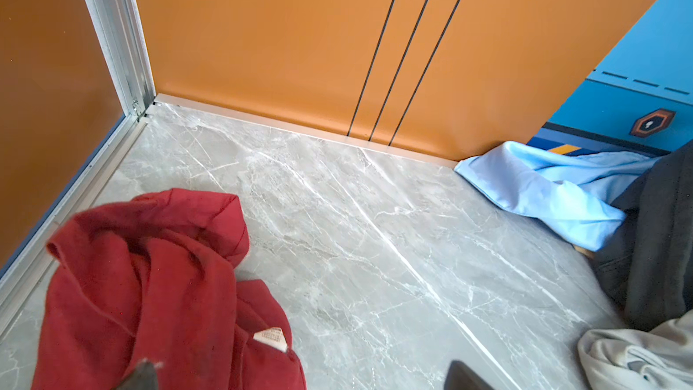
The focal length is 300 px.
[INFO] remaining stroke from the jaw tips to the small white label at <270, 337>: 4 inches
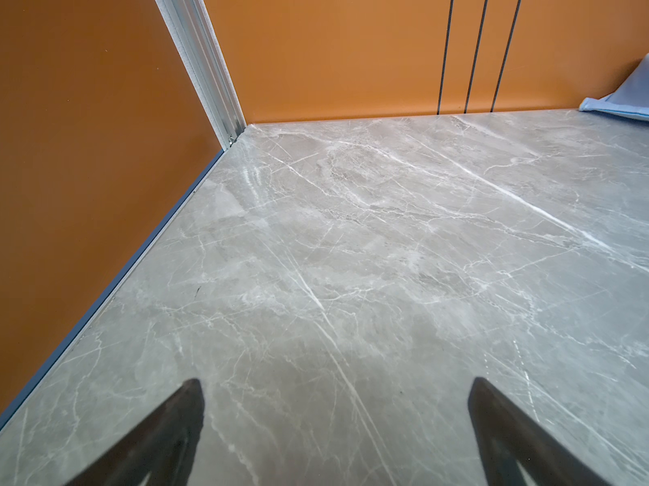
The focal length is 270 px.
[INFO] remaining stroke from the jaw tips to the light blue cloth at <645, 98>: 10 inches
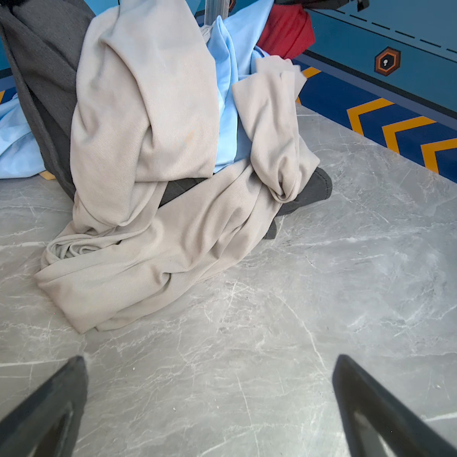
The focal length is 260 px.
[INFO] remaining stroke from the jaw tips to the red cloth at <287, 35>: 15 inches
